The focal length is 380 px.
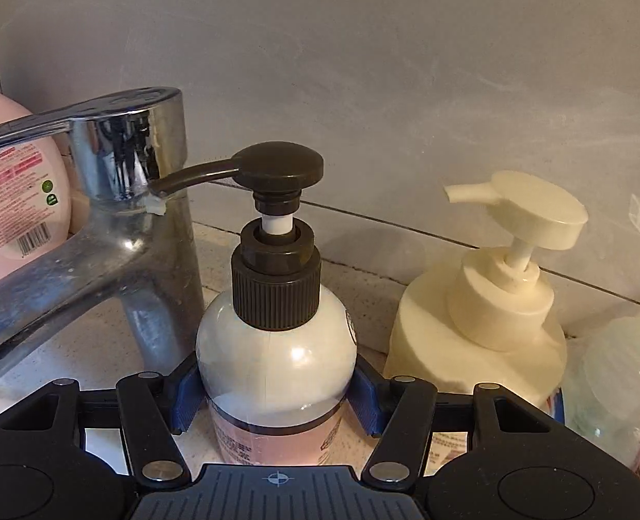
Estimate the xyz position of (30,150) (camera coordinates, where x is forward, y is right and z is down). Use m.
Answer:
(0.225, -0.217, -0.086)

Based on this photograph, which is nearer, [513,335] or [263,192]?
[263,192]

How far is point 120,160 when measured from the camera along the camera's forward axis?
117 mm

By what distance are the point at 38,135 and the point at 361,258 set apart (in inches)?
6.95

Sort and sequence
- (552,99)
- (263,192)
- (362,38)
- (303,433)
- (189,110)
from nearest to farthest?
(263,192), (303,433), (552,99), (362,38), (189,110)

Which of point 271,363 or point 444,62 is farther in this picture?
point 444,62

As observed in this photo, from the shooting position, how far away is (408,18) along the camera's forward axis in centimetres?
14.5

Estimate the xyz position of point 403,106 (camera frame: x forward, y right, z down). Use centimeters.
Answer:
(16.9, 4.1, -7.2)

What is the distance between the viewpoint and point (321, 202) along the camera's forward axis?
21.6cm

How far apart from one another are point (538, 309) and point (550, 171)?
71 millimetres

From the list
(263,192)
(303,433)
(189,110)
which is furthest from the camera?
(189,110)

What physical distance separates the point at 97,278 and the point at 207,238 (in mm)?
139

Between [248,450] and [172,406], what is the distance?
39 mm

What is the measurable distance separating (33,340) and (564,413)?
0.649 ft

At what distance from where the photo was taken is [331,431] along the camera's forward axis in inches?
4.92

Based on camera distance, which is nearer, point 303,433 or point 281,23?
point 303,433

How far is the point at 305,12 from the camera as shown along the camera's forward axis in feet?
0.525

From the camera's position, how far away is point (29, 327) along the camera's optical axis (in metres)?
0.097

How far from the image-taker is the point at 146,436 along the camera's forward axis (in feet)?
0.206

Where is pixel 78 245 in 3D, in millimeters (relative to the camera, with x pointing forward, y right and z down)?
(125, -90, -6)

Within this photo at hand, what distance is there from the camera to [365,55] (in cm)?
16.3

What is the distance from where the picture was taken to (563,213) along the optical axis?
0.104 metres
